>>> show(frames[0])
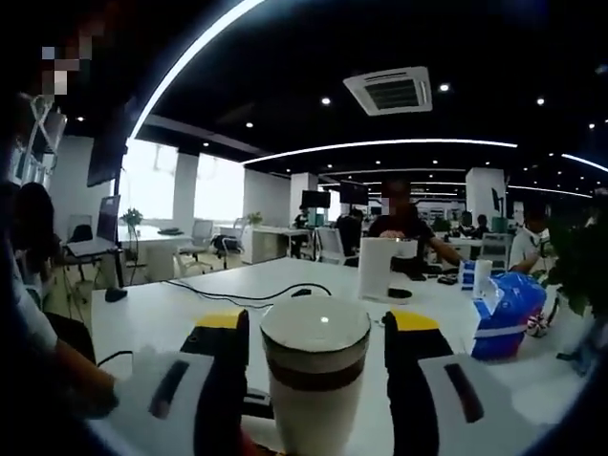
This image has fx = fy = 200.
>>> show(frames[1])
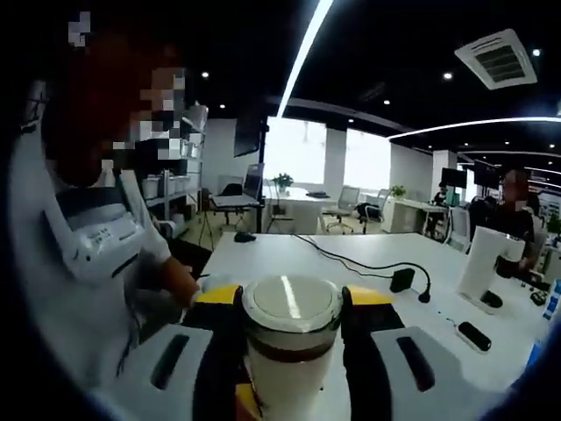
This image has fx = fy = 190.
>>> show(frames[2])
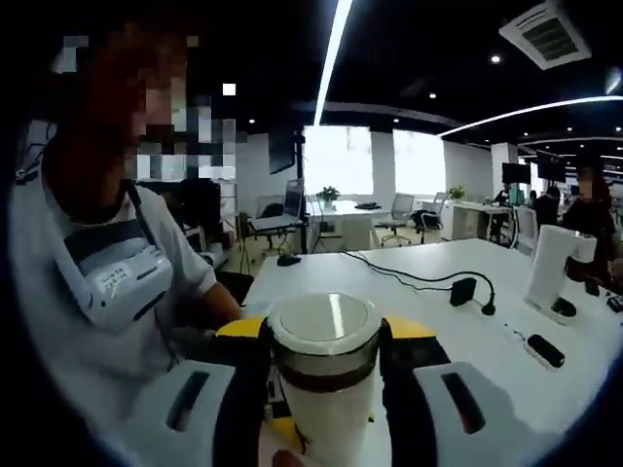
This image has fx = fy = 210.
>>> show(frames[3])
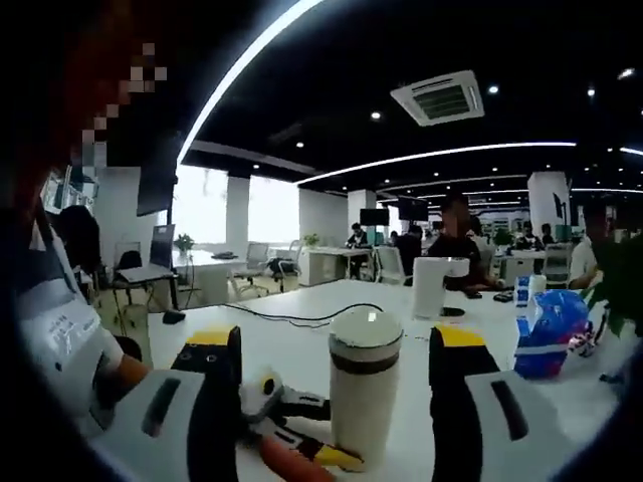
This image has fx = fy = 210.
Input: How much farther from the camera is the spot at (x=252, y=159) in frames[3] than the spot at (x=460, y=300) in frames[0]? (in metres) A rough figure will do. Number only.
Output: 3.9
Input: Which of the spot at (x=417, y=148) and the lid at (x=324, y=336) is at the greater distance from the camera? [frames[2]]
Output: spot at (x=417, y=148)
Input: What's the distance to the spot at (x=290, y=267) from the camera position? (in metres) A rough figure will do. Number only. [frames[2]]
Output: 0.8
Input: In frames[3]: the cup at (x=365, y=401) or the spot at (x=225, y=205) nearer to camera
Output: cup at (x=365, y=401)
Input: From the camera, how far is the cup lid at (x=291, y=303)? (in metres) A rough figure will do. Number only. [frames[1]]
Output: 0.1
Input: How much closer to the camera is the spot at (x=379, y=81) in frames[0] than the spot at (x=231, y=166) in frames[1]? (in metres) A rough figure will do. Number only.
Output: 2.7
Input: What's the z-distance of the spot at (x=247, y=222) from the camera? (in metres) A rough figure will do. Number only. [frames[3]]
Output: 5.1
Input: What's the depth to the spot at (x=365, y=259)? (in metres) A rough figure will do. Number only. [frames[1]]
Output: 0.7
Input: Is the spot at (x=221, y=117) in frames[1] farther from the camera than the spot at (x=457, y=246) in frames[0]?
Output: yes
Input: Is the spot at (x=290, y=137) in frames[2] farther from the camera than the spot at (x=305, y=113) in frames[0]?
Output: no
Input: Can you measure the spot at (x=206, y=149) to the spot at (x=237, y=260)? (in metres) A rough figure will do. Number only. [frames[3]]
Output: 2.7
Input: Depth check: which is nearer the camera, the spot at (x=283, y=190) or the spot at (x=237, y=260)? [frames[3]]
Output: spot at (x=237, y=260)
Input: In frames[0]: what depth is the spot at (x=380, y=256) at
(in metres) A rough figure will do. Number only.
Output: 0.6
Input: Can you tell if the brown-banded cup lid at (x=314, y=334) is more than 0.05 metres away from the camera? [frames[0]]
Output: yes
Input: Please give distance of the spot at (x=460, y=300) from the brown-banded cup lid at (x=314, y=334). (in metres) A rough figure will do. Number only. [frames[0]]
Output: 0.7
